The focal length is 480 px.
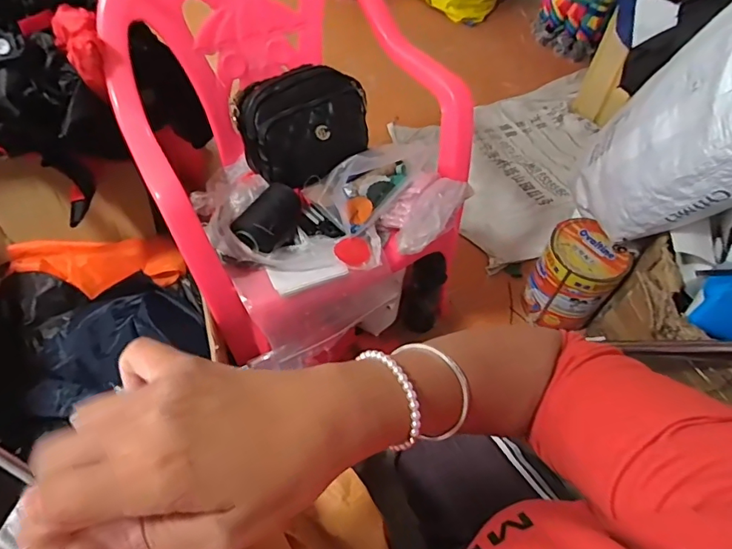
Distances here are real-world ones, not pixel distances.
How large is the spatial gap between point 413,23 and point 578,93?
741 mm

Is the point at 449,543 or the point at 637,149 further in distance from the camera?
the point at 637,149

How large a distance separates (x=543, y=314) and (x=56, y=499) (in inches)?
37.14

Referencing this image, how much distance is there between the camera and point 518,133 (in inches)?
53.29

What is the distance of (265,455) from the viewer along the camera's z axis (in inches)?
7.51

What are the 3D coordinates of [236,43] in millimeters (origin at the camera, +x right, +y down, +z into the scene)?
(-206, -367, 756)

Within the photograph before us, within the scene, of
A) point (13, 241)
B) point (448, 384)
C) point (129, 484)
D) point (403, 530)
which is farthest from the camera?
point (13, 241)

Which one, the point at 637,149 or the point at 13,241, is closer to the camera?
the point at 637,149

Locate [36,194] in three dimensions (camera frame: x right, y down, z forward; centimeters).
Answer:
(-65.4, -16.0, 94.6)

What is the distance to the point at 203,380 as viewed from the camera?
0.209m

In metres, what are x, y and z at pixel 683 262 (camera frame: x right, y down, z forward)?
(0.522, -0.020, 0.784)

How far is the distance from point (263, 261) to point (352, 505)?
1.271 feet

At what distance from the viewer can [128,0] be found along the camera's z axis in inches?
25.25

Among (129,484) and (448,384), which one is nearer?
(129,484)

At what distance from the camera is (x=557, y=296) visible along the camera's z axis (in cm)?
91.9

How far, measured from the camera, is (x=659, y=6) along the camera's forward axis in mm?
1055

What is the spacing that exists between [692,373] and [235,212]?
2.420 ft

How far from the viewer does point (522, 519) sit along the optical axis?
28.3cm

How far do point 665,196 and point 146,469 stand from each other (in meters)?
0.777

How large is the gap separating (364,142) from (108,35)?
390mm

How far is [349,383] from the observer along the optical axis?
0.228 metres

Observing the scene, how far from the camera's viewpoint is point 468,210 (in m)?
1.213

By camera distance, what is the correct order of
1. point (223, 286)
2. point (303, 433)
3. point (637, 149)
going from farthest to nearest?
1. point (637, 149)
2. point (223, 286)
3. point (303, 433)
